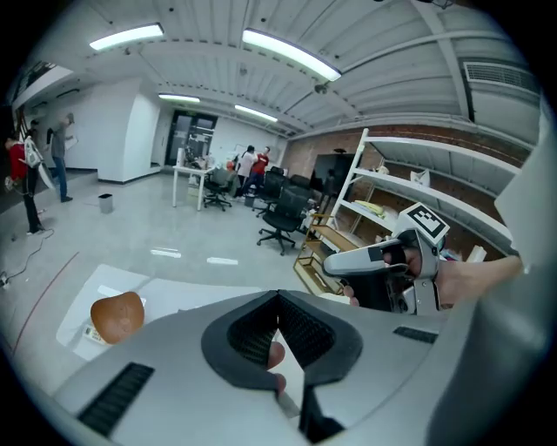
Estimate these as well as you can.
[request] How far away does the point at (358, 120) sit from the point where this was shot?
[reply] Maybe 195.5 centimeters.
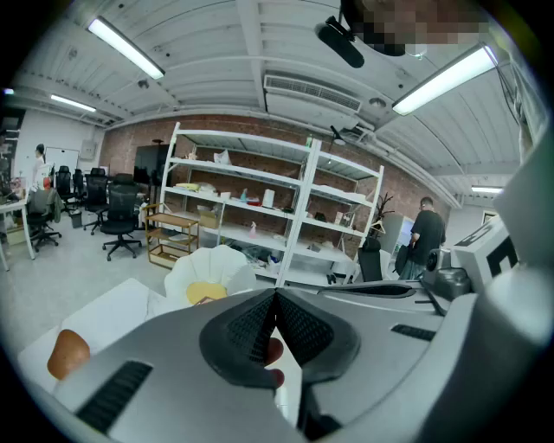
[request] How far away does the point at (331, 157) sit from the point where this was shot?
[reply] Maybe 142.9 centimeters.
